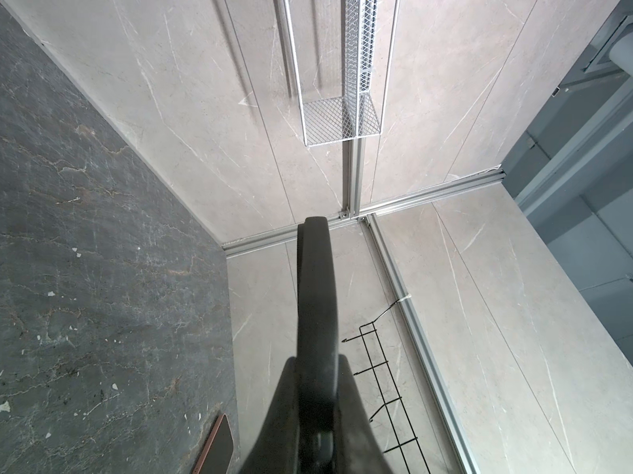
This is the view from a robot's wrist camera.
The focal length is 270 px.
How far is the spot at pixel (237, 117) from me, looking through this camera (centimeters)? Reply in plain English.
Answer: Seen from the camera, the spot at pixel (237, 117) lies at a depth of 48.9 cm.
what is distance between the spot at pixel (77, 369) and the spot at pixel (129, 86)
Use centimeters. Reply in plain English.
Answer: distance from the spot at pixel (77, 369) to the spot at pixel (129, 86) is roughly 36.6 cm
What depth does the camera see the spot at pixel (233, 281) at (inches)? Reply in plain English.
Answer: From the lens, the spot at pixel (233, 281) is about 33.0 in away.
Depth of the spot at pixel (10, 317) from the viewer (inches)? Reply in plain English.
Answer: The spot at pixel (10, 317) is at a depth of 8.7 in.
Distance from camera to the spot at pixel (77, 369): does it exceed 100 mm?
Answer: Yes.
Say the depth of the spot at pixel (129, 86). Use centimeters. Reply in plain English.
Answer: From where the picture was taken, the spot at pixel (129, 86) is about 39.8 cm away.
